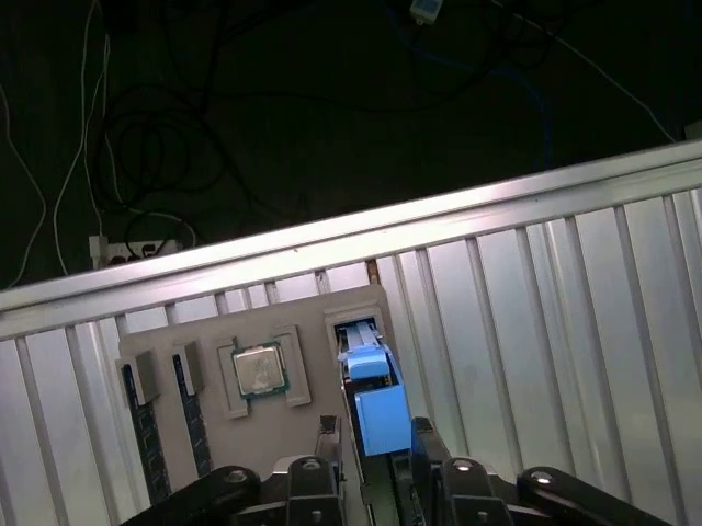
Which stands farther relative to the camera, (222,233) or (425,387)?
(222,233)

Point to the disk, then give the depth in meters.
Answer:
(373, 411), 0.178 meters

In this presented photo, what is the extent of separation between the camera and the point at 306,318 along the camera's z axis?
1.078ft

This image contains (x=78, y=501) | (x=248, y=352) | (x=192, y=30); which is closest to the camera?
(x=248, y=352)

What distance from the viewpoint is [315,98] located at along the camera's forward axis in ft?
3.786

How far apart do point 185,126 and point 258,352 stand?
3.349 ft

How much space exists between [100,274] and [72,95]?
1.105 m

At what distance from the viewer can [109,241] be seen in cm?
115.5

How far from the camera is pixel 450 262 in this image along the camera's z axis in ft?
1.105

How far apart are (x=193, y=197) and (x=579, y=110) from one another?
107.2cm

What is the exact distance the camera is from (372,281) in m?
0.339

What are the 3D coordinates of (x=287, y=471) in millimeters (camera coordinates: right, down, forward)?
(-16, 51, 108)

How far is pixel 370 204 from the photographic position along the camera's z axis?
1.161m

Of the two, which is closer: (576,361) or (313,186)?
(576,361)

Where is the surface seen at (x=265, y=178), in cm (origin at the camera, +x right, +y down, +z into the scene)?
(-22.7, -24.2, 115.6)

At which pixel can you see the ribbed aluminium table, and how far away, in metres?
[527,285], 0.338 metres

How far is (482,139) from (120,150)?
97.6 cm

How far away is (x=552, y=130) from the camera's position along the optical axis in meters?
1.170

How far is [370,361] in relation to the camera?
6.95 inches

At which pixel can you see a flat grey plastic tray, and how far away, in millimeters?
[308, 312], 329 millimeters
